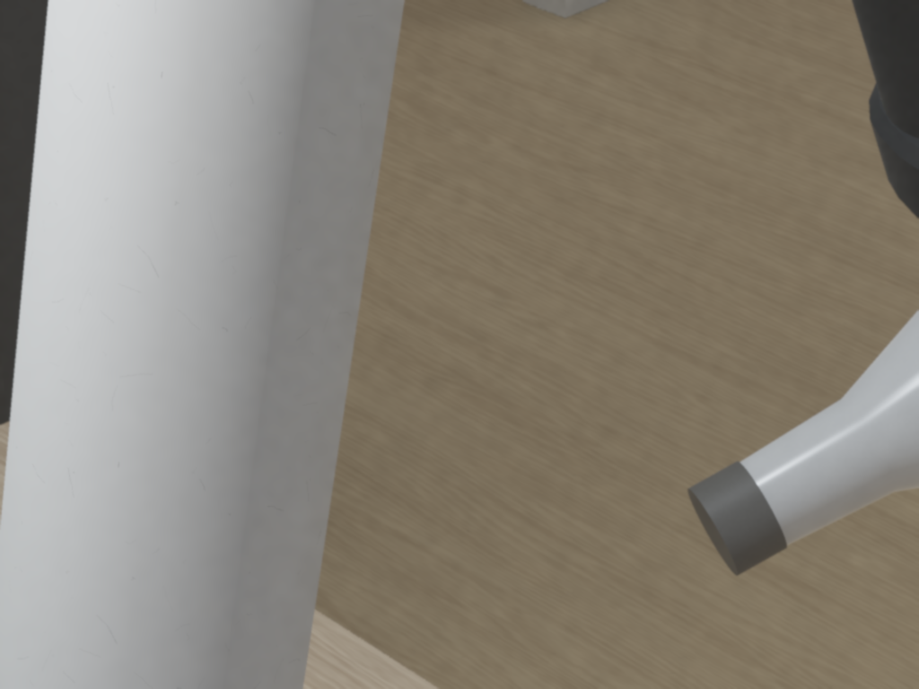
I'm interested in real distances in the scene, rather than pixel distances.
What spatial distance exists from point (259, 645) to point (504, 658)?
6.432 feet

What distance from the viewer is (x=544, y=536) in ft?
8.959

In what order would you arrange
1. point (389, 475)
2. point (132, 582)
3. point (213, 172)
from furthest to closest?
point (389, 475) > point (132, 582) > point (213, 172)

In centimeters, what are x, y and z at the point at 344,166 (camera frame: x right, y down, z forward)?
(-2.5, -3.8, 56.8)

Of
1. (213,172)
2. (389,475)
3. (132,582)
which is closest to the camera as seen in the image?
(213,172)

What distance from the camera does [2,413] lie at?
2.261m

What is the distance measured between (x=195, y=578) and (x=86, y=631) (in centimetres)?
2.9

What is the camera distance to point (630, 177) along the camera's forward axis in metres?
3.429

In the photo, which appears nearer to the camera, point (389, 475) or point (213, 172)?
point (213, 172)

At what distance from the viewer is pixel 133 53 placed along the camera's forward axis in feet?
1.792

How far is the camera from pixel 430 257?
3.252 meters

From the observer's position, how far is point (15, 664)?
61.5 cm

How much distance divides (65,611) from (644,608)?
6.719 ft

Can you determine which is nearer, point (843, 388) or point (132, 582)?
point (132, 582)

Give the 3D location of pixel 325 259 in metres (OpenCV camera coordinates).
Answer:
(-0.029, -0.018, 0.576)

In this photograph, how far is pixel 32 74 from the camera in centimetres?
214.2

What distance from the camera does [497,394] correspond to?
2.974 metres

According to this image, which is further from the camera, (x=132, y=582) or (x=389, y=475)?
(x=389, y=475)

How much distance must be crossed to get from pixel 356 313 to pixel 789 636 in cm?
202.7

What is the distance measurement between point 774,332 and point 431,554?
0.589 meters

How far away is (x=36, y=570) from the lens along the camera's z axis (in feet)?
1.976

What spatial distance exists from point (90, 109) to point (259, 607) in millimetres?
124

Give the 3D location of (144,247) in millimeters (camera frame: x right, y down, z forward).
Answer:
(-67, -21, 561)
